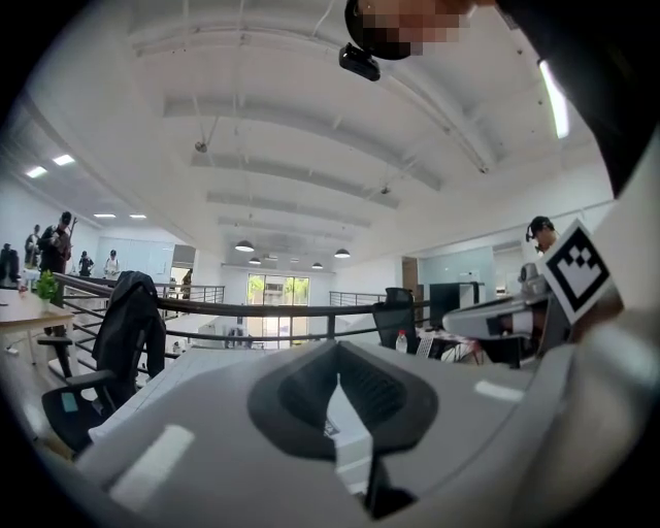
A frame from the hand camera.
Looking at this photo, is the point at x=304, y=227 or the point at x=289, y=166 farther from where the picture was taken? point at x=304, y=227
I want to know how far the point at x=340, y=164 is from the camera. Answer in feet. 9.0
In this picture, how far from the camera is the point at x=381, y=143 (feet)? 7.0
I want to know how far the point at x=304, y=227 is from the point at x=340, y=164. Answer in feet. 8.4
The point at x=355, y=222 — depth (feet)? 15.3
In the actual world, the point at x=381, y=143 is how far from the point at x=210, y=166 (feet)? 10.3
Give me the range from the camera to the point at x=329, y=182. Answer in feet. 10.6
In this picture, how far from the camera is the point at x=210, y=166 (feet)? 7.4
